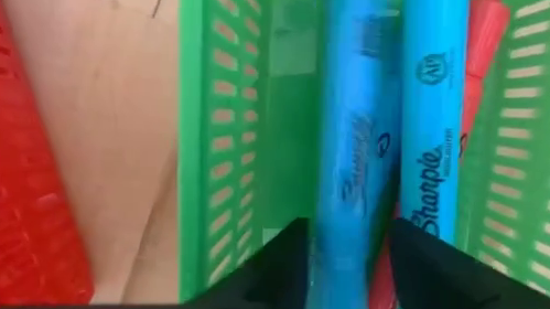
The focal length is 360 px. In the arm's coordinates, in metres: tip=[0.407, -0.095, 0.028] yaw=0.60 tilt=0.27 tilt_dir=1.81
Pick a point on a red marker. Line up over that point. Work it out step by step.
Red marker: at (482, 50)
Spot straight below the gripper: (352, 236)
Error right in the picture ≈ 0.041 m
Error up in the picture ≈ 0.057 m
Picture right, in the arm's axes = (cos(yaw), sin(yaw)) = (cos(0.60), sin(0.60)) = (0.825, 0.565)
Picture up, in the arm's axes = (-sin(yaw), cos(yaw)) = (-0.565, 0.825)
Move = error right × picture right + error up × picture up = 0.041 × (0.825, 0.565) + 0.057 × (-0.565, 0.825) = (0.002, 0.070) m
New position = tip + move = (0.407, -0.095) + (0.002, 0.070) = (0.409, -0.025) m
Distance to move = √(0.002² + 0.070²) = 0.070 m
Lined up before the move (within 0.02 m)? 0.070 ≥ 0.02, so no
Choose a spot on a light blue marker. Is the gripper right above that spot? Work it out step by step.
Light blue marker: at (349, 160)
Spot straight below the gripper: (352, 236)
Error right in the picture ≈ -0.002 m
Error up in the picture ≈ 0.024 m
Picture right, in the arm's axes = (cos(yaw), sin(yaw)) = (cos(0.60), sin(0.60)) = (0.825, 0.565)
Picture up, in the arm's axes = (-sin(yaw), cos(yaw)) = (-0.565, 0.825)
Move = error right × picture right + error up × picture up = -0.002 × (0.825, 0.565) + 0.024 × (-0.565, 0.825) = (-0.015, 0.019) m
New position = tip + move = (0.407, -0.095) + (-0.015, 0.019) = (0.392, -0.076) m
Distance to move = √((-0.015)² + 0.019²) = 0.024 m
Lined up (within 0.02 m)? 0.024 ≥ 0.02, so no
